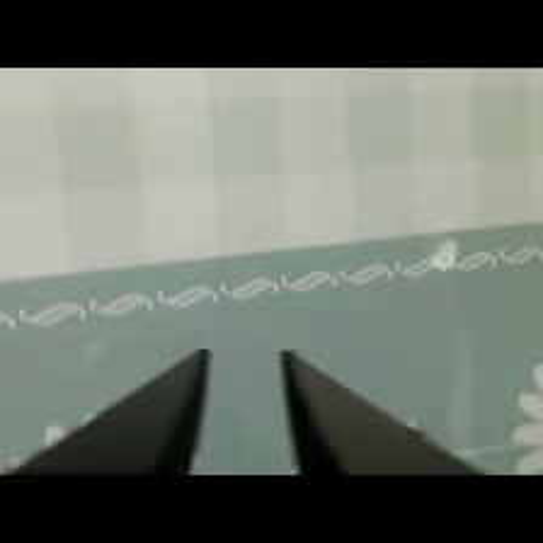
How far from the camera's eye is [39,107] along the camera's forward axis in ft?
0.944

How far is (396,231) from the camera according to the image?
0.341 metres

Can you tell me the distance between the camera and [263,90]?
1.027 feet

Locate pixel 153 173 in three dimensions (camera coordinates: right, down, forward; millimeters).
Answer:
(-52, -56, 304)

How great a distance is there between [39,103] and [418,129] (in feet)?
0.679

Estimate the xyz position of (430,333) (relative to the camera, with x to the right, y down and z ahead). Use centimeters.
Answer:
(10.7, 3.2, 35.2)

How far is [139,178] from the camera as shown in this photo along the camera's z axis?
0.994 ft

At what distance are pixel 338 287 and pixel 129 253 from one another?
4.68 inches

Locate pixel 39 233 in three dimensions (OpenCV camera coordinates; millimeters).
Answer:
(-108, -24, 294)

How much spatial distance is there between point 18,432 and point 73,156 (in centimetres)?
14.5

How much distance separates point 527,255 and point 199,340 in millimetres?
211

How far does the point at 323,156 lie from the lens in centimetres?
32.5

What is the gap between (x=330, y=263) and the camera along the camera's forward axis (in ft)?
1.093

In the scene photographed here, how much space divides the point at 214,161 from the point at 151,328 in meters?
0.096

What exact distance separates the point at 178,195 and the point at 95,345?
9.0 centimetres

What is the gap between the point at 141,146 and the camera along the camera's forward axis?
11.87 inches

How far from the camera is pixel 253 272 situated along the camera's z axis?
32.3 cm

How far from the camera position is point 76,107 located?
0.292 m
